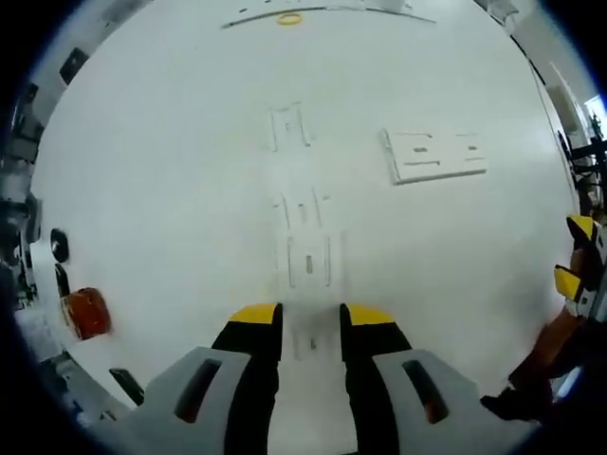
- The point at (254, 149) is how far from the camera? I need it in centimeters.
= 14
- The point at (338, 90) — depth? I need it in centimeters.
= 14
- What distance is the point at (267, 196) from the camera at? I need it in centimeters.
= 14
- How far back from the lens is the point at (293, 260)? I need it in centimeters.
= 14
